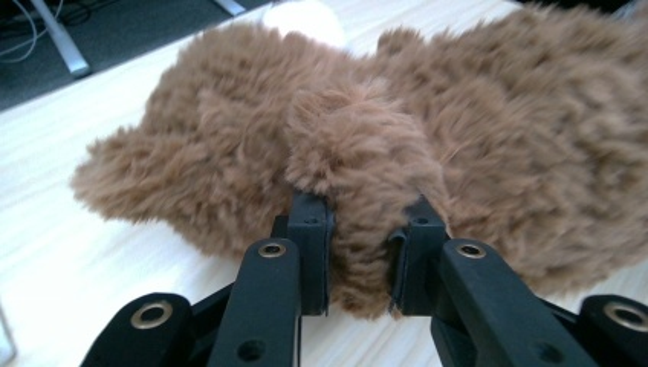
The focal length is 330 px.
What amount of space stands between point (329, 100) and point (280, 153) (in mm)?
24

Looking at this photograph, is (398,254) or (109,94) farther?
(109,94)

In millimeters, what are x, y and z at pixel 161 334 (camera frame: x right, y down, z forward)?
(-27, 25, 54)

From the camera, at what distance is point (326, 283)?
83 millimetres

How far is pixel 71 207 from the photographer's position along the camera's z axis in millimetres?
218

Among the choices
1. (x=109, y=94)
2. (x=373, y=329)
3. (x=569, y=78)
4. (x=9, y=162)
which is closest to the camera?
(x=569, y=78)

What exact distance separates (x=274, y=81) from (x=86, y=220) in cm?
16.6

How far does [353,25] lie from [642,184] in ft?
1.052

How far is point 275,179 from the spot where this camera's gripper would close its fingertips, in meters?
0.028

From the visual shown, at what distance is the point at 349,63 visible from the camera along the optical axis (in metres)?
0.138

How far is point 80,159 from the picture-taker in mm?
243

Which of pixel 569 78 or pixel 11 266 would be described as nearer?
pixel 569 78

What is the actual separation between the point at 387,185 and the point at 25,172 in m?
0.276

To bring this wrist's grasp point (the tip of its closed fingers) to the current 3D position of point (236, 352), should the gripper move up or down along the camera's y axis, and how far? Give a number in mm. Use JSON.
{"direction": "down", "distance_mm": 17}

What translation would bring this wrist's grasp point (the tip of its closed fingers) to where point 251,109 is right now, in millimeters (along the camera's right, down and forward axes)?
(-38, -37, 17)

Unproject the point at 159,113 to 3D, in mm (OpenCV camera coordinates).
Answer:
(-75, -32, 150)

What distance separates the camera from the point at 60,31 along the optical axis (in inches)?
60.02

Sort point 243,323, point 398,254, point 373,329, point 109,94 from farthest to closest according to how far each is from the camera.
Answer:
point 109,94, point 373,329, point 398,254, point 243,323

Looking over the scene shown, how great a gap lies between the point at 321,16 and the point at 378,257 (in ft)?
1.166

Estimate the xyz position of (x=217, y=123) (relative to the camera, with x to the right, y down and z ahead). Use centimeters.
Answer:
(-4.2, -2.4, 13.2)

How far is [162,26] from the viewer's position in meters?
1.621

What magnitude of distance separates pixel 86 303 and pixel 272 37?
172mm

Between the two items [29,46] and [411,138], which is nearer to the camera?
[411,138]

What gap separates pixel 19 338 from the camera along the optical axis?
170 mm

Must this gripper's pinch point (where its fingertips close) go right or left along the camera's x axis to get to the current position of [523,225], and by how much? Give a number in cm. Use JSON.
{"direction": "right", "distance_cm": 5.2}

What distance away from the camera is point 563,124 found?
103 mm

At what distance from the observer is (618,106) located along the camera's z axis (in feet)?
0.335
